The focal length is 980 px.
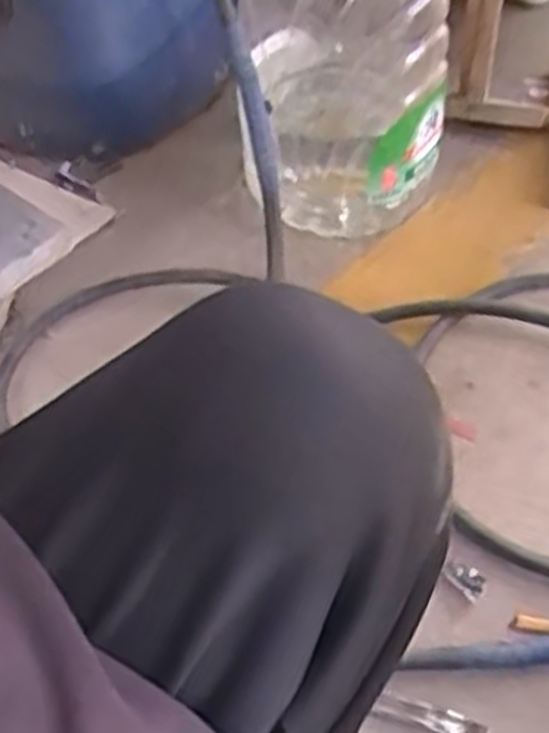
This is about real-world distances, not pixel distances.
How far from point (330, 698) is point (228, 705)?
0.036 m

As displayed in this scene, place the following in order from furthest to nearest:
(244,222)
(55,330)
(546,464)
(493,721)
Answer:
(244,222) > (55,330) > (546,464) > (493,721)

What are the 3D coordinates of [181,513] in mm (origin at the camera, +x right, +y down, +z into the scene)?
(-30, 47, 316)

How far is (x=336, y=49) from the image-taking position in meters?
1.055

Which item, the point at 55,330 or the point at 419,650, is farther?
the point at 55,330

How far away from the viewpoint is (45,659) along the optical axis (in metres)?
0.312

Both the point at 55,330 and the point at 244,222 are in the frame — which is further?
the point at 244,222

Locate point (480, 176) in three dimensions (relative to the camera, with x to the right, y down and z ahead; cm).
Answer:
(23.1, -21.4, 110.6)

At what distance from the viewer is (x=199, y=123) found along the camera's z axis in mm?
1141

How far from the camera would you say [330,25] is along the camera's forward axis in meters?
1.038

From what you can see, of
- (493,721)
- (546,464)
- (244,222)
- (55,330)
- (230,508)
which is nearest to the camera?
(230,508)

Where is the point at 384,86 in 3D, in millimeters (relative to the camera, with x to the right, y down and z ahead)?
(119, -305, 1061)

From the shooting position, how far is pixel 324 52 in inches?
42.30

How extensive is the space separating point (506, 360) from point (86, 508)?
67.9cm

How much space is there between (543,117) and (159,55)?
46.4 cm

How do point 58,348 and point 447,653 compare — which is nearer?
point 447,653

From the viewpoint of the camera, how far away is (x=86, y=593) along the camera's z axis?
0.332 metres

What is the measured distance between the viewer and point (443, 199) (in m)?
1.125

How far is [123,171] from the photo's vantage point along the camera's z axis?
116.2cm

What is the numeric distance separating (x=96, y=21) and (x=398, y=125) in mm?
393

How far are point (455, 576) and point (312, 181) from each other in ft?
1.619

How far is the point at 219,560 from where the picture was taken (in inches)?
12.58

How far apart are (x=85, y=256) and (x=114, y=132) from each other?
15.7 centimetres
